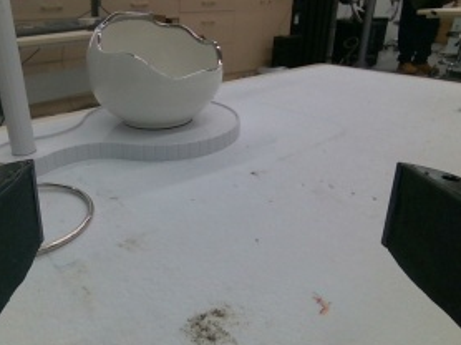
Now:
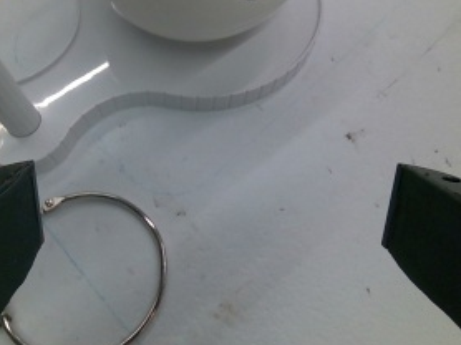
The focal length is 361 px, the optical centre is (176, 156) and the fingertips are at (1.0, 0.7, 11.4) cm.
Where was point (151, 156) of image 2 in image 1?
[104, 175]
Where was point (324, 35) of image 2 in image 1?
[242, 137]
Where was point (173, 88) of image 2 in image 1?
[129, 142]
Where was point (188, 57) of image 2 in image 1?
[145, 133]
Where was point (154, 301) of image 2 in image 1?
[75, 230]
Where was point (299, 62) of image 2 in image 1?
[218, 137]
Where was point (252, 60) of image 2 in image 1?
[187, 135]
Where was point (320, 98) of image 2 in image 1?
[235, 159]
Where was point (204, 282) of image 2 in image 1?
[118, 229]
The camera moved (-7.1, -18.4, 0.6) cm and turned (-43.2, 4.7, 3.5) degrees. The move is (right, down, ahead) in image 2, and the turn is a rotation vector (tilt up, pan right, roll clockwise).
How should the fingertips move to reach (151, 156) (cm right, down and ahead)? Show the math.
Same point in image 1: (104, 175)
Lens distortion: small
Without the rotation = (104, 175) rotated by (43.2, -4.7, -3.5) degrees = (35, -145)
Shift in y = -145 - 156 = -301 px
Pixels from centre = -145 - 156 = -301 px
Depth = (focal length * move down - pixels from centre * move ahead) / shift = (361 * (-18.4) - (-301) * 0.6) / (-301) = (-6642.4 - (-180.6)) / (-301) = -6461.8 / (-301) = 21.5 cm
Right of the camera = (x - centre x) * depth / focal length = (151 - 176) * 21.5 / 361 = -1.5 cm
Down from the camera = (y - centre y) * depth / focal length = (156 - 156) * 21.5 / 361 = 0.0 cm
Offset = (right, down, depth) - fingertips = (-1.5, 0.0, 21.5) - (1.0, 0.7, 11.4) = (-2.5, -0.7, 10.1) cm
Between the fingers? no
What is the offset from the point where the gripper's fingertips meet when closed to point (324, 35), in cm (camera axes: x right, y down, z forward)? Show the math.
Same point in image 1: (242, 137)
Lens distortion: small
Without the rotation = (242, 137) rotated by (43.2, -4.7, -3.5) degrees = (219, -223)
Shift in y = -223 - 35 = -258 px
Pixels from centre = -223 - 156 = -379 px
Depth = (focal length * move down - pixels from centre * move ahead) / shift = (361 * (-18.4) - (-379) * 0.6) / (-258) = (-6642.4 - (-227.4)) / (-258) = -6415 / (-258) = 24.9 cm
Right of the camera = (x - centre x) * depth / focal length = (324 - 176) * 24.9 / 361 = 10.2 cm
Down from the camera = (y - centre y) * depth / focal length = (35 - 156) * 24.9 / 361 = -8.3 cm
Offset = (right, down, depth) - fingertips = (10.2, -8.3, 24.9) - (1.0, 0.7, 11.4) = (9.2, -9.0, 13.5) cm
Between the fingers? no
